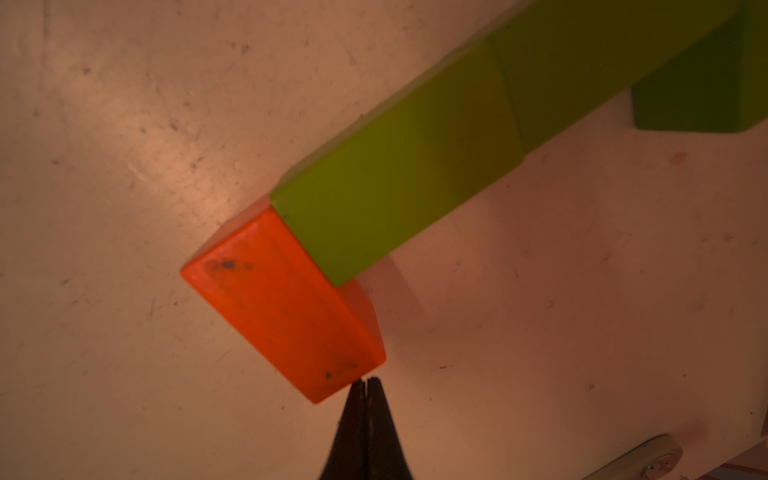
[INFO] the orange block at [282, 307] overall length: 0.06 m.
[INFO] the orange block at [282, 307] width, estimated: 0.03 m.
